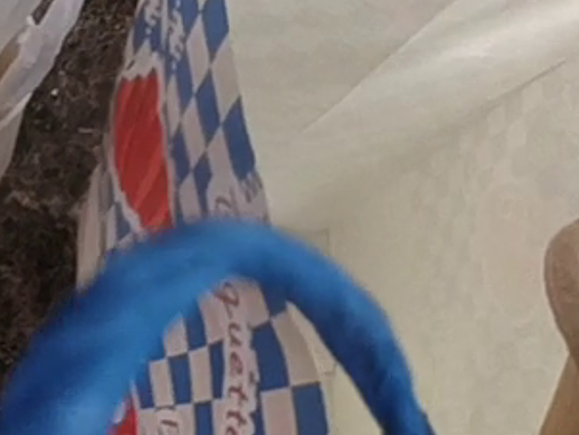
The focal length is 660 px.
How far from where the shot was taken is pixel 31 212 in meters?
0.352

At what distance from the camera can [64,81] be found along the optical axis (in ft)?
1.253

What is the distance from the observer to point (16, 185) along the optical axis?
1.159 feet

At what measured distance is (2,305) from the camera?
0.333 metres

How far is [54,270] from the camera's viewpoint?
1.146ft
